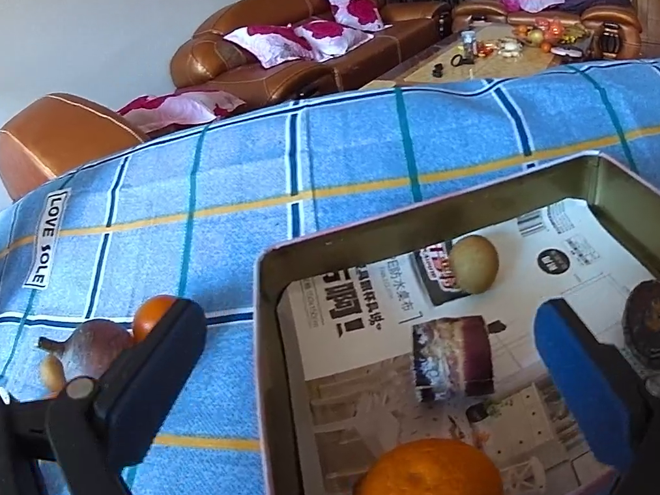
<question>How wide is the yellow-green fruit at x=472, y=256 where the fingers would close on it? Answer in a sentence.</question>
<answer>The width across the yellow-green fruit at x=472, y=256 works out to 23 millimetres.</answer>
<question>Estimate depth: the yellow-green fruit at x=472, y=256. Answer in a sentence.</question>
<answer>The estimated depth of the yellow-green fruit at x=472, y=256 from the camera is 186 millimetres.</answer>
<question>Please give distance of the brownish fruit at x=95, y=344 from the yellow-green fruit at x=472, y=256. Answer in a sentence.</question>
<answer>The estimated distance from the yellow-green fruit at x=472, y=256 to the brownish fruit at x=95, y=344 is 192 millimetres.</answer>
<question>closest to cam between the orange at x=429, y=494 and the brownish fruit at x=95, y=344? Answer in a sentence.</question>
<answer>In this photo, of the orange at x=429, y=494 and the brownish fruit at x=95, y=344, the one closer to the camera is the orange.</answer>
